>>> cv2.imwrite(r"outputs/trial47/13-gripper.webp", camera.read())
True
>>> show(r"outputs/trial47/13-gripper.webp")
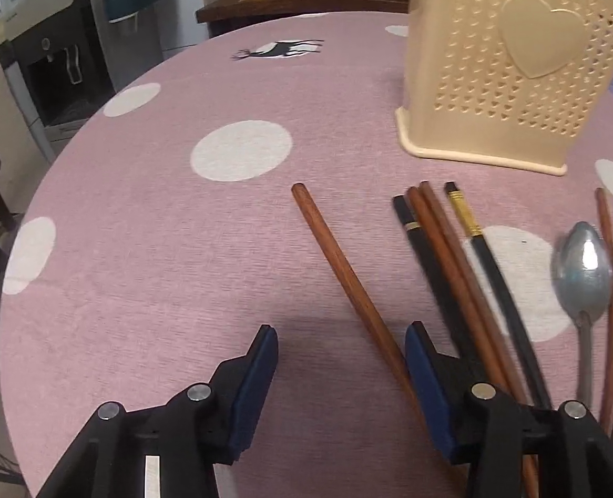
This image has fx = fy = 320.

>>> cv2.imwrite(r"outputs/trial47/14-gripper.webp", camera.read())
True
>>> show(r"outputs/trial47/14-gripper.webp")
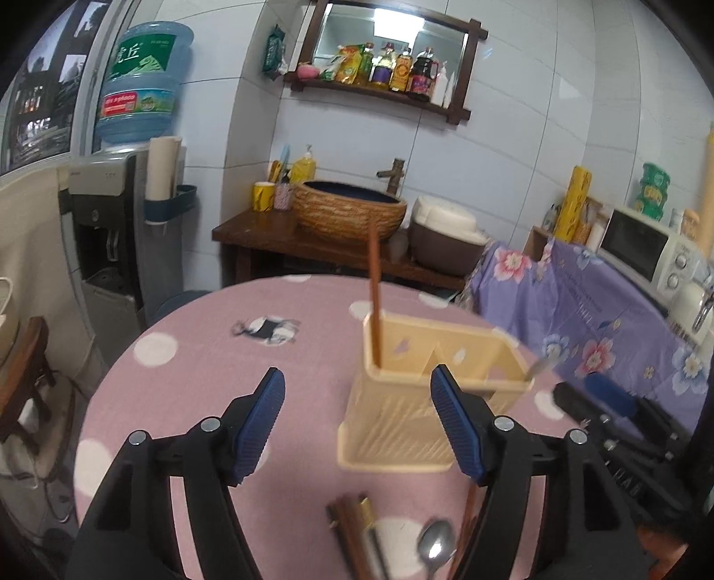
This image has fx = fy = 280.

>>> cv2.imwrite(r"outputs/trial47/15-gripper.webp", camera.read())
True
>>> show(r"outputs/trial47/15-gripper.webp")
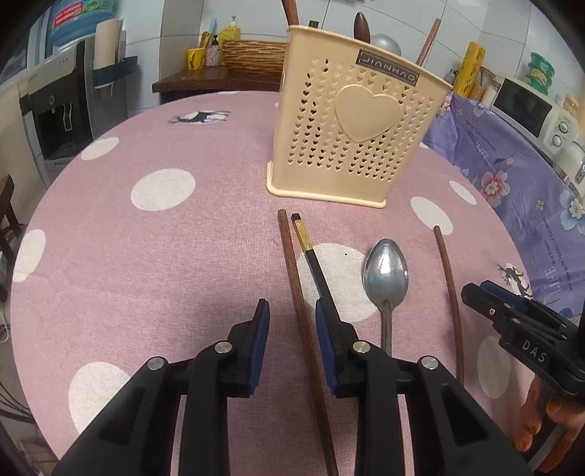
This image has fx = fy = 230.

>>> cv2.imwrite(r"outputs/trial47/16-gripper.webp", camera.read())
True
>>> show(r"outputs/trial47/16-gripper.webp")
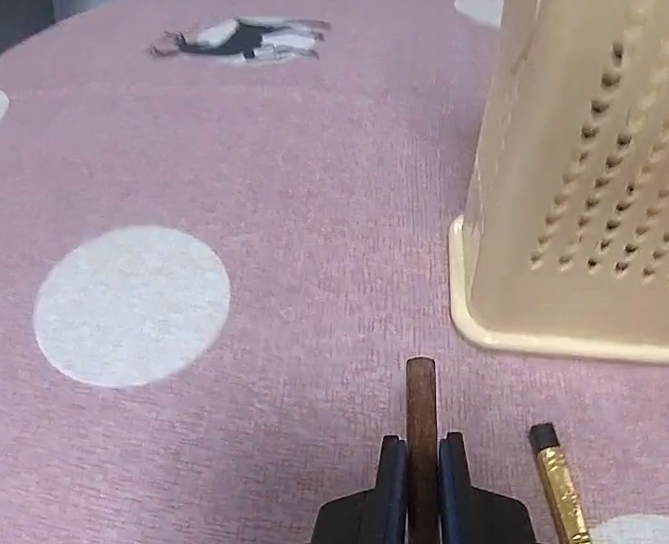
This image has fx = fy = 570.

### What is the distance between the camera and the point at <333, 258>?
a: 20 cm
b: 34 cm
a

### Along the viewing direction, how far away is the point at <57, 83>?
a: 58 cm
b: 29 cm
b

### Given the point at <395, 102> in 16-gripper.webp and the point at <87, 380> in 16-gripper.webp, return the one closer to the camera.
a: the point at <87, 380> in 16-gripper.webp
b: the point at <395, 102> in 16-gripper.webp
a

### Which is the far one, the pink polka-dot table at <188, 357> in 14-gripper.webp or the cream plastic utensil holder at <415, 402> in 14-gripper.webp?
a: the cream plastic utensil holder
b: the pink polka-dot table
b

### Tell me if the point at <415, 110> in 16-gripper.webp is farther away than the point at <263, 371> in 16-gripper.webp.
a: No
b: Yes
b

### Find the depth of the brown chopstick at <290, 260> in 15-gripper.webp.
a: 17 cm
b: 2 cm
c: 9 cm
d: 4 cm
a

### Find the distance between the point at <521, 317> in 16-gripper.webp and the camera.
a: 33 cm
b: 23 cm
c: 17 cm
c

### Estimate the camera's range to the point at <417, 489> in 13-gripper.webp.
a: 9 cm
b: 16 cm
a

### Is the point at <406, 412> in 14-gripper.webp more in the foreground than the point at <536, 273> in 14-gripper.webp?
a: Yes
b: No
a

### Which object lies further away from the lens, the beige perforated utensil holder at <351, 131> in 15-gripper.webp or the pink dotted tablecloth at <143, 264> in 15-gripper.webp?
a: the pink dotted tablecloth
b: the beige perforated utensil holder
b

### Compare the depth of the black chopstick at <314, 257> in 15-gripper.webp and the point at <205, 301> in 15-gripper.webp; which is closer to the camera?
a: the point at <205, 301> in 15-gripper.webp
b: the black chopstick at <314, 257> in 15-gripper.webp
a

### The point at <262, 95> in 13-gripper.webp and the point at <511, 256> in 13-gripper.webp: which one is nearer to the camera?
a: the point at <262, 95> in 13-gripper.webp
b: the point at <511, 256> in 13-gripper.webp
b

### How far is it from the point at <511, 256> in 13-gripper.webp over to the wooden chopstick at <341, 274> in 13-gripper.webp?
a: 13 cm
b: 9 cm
b

